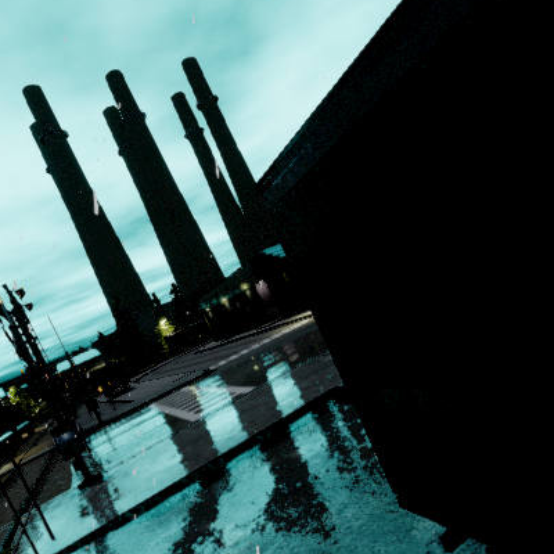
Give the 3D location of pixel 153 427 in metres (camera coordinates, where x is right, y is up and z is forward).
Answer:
(-5.52, -6.78, 18.94)

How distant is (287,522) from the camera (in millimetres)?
6250

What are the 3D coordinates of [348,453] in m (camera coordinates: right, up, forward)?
(1.31, -3.28, 7.79)

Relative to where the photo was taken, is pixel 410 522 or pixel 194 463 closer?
pixel 410 522

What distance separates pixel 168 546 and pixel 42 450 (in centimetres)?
2554

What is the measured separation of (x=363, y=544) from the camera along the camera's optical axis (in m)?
4.98

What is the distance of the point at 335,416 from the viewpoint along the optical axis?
33.5 feet

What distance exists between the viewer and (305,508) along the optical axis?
6438 mm

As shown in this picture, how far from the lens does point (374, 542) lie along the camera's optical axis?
495cm

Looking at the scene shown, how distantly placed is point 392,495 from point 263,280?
45970 mm

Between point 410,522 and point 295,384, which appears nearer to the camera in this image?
point 410,522

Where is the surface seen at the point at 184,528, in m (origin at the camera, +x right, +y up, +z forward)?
(-1.63, -4.46, 7.28)

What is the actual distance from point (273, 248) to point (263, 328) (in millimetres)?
9085

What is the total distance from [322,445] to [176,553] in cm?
356

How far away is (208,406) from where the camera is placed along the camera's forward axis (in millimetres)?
17934

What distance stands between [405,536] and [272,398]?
27.2ft

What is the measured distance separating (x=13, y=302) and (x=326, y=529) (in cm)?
2077

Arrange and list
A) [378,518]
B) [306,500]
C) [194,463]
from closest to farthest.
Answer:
[378,518], [306,500], [194,463]

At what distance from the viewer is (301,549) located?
5428 millimetres

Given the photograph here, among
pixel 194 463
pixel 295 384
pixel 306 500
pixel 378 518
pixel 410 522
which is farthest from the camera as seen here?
pixel 295 384

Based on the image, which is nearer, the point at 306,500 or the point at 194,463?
the point at 306,500

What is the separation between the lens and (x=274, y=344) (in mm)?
30881

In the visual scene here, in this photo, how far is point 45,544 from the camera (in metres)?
8.59
